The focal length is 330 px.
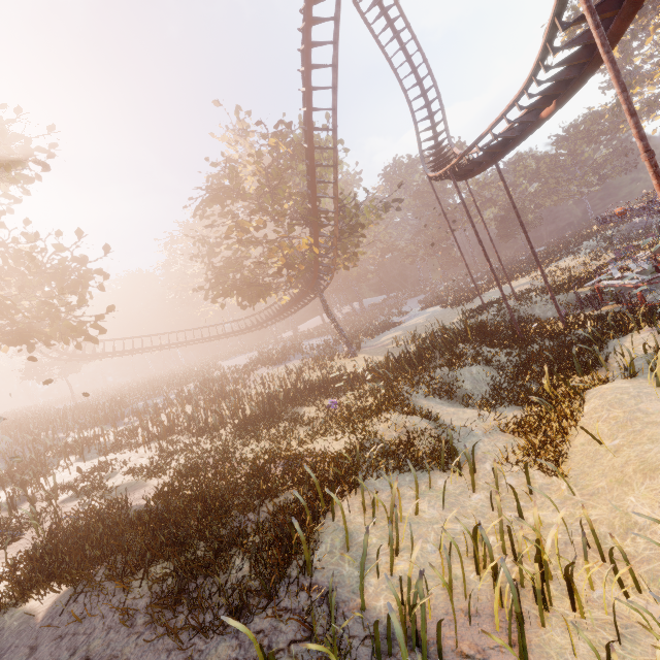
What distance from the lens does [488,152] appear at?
48.3 ft

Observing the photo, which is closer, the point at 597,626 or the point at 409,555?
the point at 597,626

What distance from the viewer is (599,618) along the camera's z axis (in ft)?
14.3

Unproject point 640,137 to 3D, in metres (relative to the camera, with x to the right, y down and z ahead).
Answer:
(6.23, -3.86, 6.62)

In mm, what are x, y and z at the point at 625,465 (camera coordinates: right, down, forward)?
(5886, 2702, 6574)

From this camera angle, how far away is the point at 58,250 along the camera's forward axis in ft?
42.0

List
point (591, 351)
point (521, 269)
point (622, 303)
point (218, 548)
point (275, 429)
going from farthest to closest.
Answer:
point (521, 269)
point (622, 303)
point (275, 429)
point (591, 351)
point (218, 548)

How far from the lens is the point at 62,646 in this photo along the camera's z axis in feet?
18.2

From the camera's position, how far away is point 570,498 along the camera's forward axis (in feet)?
22.1

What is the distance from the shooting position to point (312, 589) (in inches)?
202

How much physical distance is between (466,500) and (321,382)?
13.0m

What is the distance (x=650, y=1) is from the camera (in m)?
29.9

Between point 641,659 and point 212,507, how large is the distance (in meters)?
8.15

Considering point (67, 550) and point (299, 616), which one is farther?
point (67, 550)

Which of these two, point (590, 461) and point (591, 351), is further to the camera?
point (591, 351)

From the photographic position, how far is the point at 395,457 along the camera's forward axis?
937 cm

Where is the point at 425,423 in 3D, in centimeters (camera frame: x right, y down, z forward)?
(310, 303, 1072)

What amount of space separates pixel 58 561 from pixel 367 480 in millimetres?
7432

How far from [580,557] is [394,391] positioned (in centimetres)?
818

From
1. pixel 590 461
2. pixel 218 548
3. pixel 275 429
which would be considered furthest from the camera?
pixel 275 429

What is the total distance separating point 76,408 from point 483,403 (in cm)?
3099

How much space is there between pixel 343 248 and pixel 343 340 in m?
7.69

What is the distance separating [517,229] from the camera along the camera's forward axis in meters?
54.6
